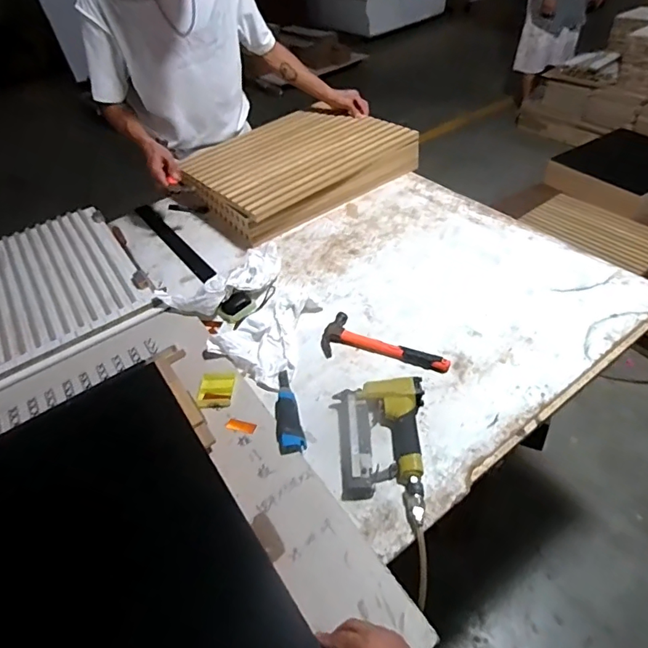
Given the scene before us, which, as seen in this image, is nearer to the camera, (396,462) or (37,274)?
(396,462)

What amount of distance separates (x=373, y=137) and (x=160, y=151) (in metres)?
0.599

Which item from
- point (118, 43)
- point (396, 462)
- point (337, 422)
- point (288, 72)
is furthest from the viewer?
point (288, 72)

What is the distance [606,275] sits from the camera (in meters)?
0.998

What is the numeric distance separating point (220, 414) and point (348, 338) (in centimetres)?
28.4

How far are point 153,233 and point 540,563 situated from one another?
1403mm

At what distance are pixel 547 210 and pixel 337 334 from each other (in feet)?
5.514

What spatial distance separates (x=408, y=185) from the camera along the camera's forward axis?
1.368 metres

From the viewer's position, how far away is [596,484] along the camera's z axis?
1422 millimetres

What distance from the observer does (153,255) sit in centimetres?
126.9

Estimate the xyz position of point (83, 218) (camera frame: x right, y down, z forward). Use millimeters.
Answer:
(-715, -317, 1424)

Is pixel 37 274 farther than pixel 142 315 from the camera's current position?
Yes

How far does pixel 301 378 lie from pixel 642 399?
4.766ft

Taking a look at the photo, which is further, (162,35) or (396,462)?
(162,35)

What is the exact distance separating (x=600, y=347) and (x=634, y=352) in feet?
3.365

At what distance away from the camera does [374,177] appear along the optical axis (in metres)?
1.337

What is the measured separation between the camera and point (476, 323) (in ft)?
3.096

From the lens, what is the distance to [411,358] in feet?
2.924

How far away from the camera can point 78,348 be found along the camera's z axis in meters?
0.969

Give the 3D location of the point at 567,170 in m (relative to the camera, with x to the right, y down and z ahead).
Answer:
(1.229, -0.778, 2.351)

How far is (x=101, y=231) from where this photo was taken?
1.353 m

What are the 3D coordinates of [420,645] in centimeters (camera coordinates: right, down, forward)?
(11.3, 37.5, 56.6)

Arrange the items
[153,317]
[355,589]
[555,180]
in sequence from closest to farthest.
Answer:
[355,589]
[153,317]
[555,180]
